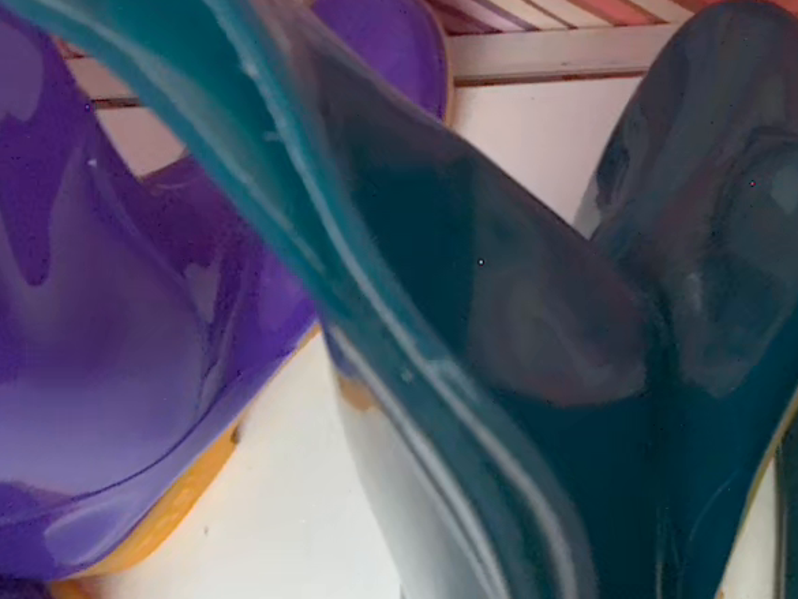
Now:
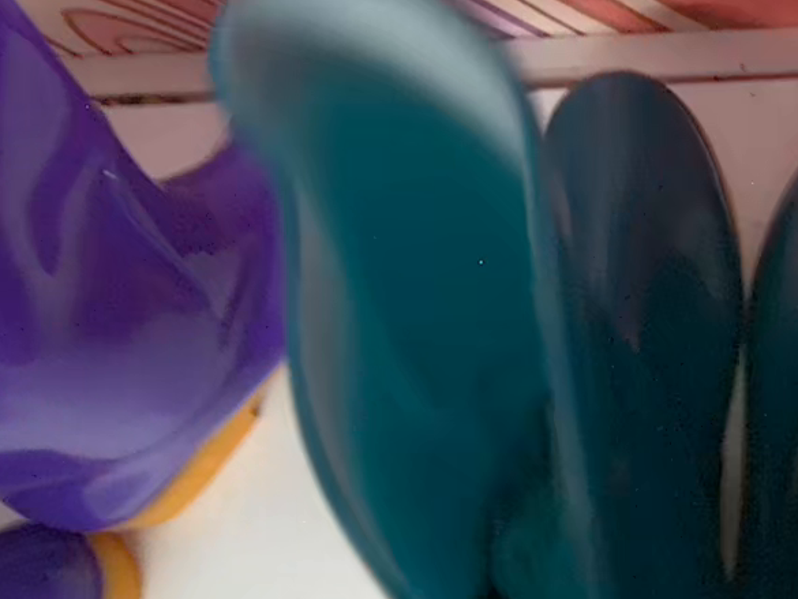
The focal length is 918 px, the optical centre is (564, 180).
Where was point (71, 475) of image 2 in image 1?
[32, 513]
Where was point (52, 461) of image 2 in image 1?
[12, 497]
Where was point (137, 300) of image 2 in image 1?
[121, 308]
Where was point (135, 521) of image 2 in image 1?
[103, 566]
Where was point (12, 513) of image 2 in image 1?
out of view
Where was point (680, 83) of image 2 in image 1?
hidden
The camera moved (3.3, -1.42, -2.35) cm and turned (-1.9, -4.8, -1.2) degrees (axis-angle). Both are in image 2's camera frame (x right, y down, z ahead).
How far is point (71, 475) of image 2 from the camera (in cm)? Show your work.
Match in image 1: (32, 513)
Lens distortion: small, but non-square pixels can throw off triangulation
Depth ≈ 31.0 cm
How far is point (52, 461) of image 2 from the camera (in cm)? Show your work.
Match in image 1: (12, 497)
Lens distortion: small, but non-square pixels can throw off triangulation
Depth ≈ 29.1 cm
